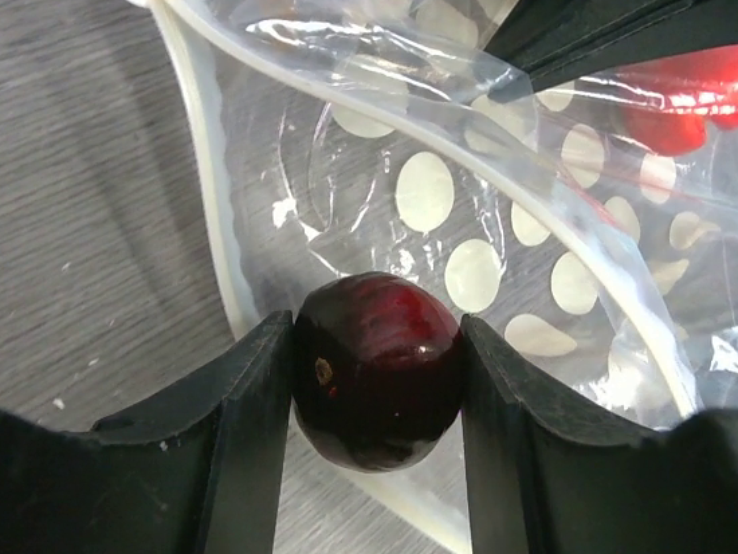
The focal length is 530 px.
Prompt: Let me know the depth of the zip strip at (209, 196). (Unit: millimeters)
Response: 157 mm

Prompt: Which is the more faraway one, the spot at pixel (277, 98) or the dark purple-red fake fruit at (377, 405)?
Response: The spot at pixel (277, 98)

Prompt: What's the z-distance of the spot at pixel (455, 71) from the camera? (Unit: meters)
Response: 0.187 m

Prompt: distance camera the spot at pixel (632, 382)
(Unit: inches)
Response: 9.6 in

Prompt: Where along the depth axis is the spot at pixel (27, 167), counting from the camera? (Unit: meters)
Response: 0.136 m

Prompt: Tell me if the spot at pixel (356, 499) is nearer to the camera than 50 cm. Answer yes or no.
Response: Yes

